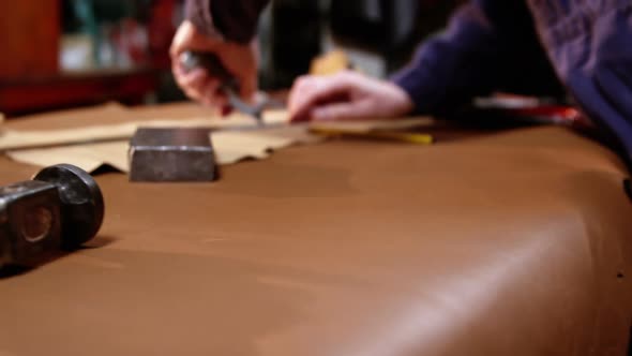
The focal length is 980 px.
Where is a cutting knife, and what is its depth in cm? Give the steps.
Location: (224, 80)
Edge pixels: (189, 50), (262, 117)
Size in the image = √((262 − 189)² + (117 − 50)²) = 99 px
Real size ≈ 12.4 cm
Depth = focal length × real size ÷ size in the image = 980 × 12.4 ÷ 99 = 122.7 cm
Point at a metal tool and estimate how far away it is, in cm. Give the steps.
Location: (171, 154)
Edge pixels: (129, 154), (214, 156)
Size in the image = √((214 − 129)² + (156 − 154)²) = 85 px
Real size ≈ 8.0 cm
Depth = focal length × real size ÷ size in the image = 980 × 8.0 ÷ 85 = 92.2 cm
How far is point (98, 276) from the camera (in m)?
0.73
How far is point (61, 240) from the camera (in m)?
0.76
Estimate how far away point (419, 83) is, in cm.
135.8
